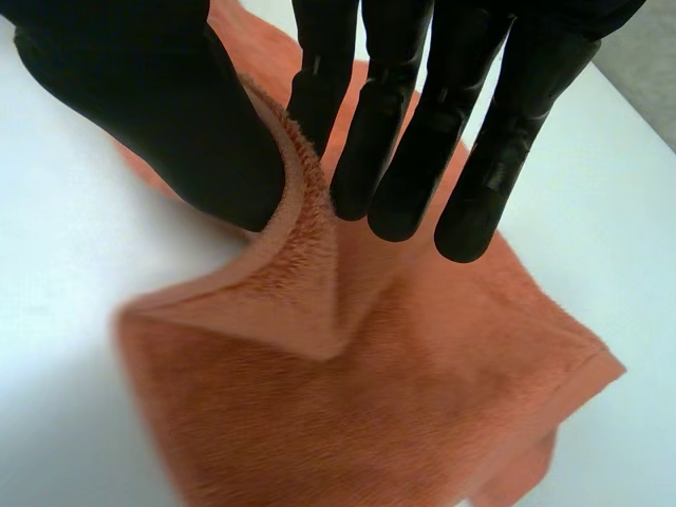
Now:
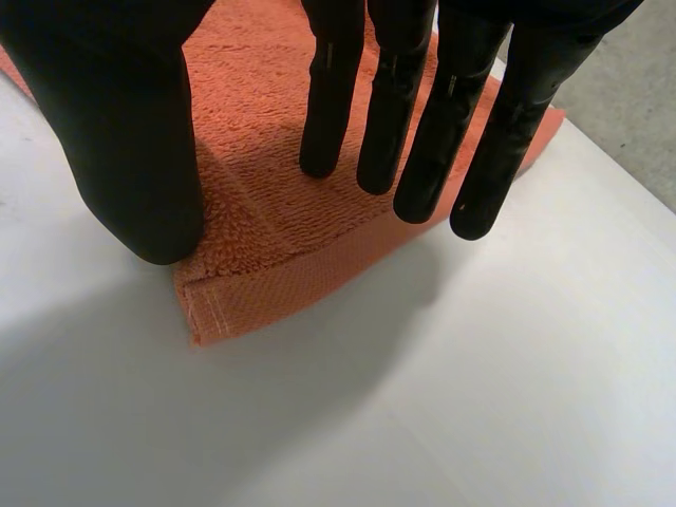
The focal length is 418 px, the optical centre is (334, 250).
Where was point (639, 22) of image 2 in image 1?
out of view
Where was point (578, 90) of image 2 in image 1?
out of view
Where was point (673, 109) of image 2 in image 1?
out of view
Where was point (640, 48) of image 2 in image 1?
out of view
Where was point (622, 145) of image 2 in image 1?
out of view
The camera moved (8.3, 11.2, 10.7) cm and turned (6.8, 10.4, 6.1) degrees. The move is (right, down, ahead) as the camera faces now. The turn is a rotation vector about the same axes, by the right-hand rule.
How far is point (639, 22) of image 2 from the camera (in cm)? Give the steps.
Match in image 1: out of view, so can't triangulate
Estimated depth ≈ 46.5 cm
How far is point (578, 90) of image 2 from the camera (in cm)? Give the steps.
Match in image 1: out of view, so can't triangulate
Estimated depth ≈ 51.9 cm
